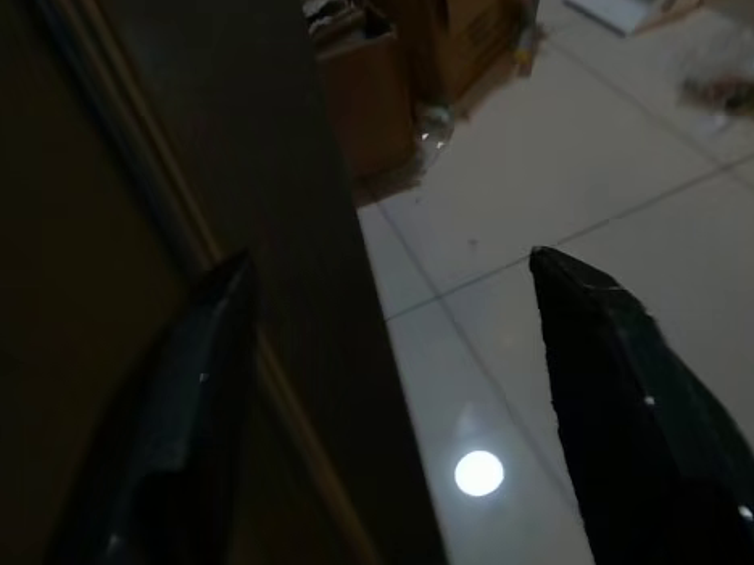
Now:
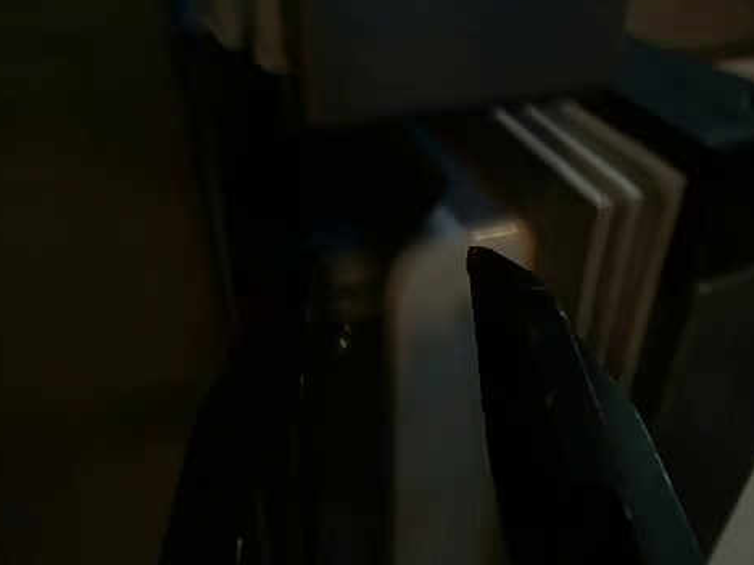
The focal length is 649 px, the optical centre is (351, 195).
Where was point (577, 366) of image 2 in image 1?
on the gripper
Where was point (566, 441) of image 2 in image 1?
on the gripper
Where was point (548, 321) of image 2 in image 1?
on the gripper
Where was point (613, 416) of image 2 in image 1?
on the gripper
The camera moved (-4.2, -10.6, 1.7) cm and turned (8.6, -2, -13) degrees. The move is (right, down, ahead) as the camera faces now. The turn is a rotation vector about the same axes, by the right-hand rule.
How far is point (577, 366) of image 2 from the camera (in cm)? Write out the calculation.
Match in image 1: it moves with the camera, so can't triangulate
Depth by eye ≈ 7.5 cm
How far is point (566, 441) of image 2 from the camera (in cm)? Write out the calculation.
Match in image 1: it moves with the camera, so can't triangulate
Depth by eye ≈ 6.7 cm
